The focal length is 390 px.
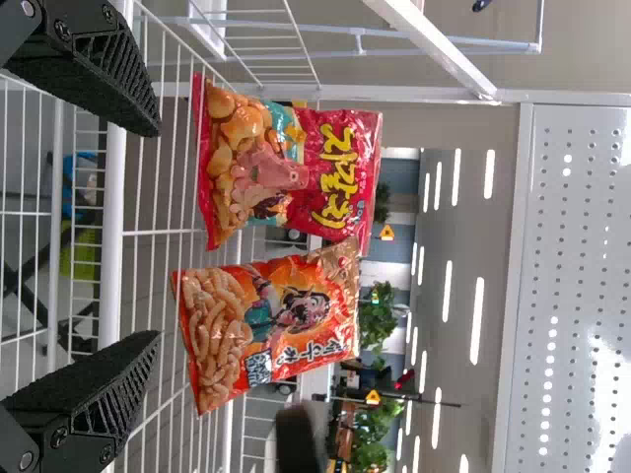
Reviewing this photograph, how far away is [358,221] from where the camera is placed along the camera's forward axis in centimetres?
45.1

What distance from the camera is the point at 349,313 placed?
46.5 cm

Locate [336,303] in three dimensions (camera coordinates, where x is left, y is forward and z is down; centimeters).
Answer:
(-2.5, 44.9, 8.2)

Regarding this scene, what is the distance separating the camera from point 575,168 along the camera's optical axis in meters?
0.452

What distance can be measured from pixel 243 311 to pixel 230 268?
0.155 ft

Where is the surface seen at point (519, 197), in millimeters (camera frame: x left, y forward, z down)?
(-244, 460, -42)

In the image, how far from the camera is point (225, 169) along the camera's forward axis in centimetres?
38.7

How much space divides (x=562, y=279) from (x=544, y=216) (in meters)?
0.078

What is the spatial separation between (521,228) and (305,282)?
10.48 inches

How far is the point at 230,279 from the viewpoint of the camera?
15.71 inches

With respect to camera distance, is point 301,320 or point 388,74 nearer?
point 301,320

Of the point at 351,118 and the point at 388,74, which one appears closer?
the point at 351,118

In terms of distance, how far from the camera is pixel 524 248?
46.2 centimetres

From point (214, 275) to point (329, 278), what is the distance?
0.426 feet

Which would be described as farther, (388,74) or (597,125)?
(388,74)

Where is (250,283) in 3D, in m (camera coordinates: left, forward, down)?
(0.067, 0.408, 0.053)

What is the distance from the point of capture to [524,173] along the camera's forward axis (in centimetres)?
45.8

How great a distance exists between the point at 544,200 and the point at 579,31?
4.183 feet

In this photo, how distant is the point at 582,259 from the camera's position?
45.4 centimetres

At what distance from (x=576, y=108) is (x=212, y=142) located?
0.418 metres

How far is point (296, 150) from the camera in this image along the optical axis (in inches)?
16.10
